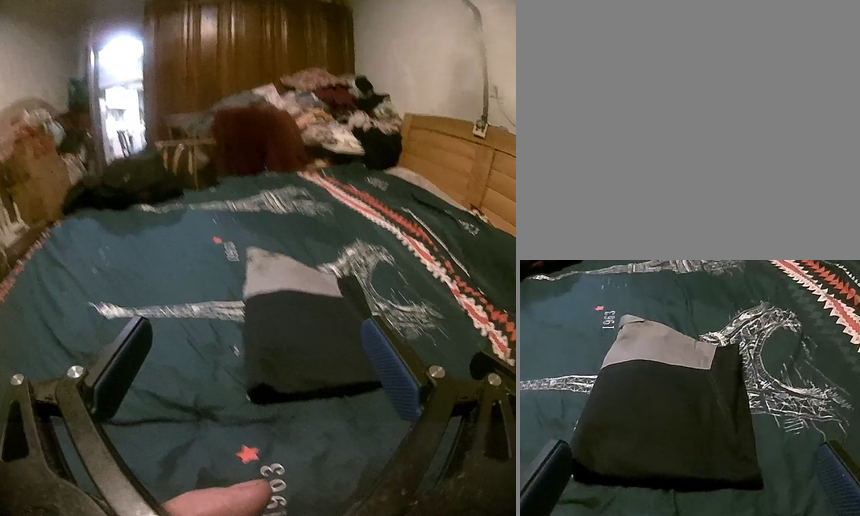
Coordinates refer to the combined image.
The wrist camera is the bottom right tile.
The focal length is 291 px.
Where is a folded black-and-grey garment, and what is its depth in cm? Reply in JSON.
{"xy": [669, 417], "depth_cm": 41.2}
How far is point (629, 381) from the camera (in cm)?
46.5
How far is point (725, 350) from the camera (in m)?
0.560
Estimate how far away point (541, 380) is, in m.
0.533
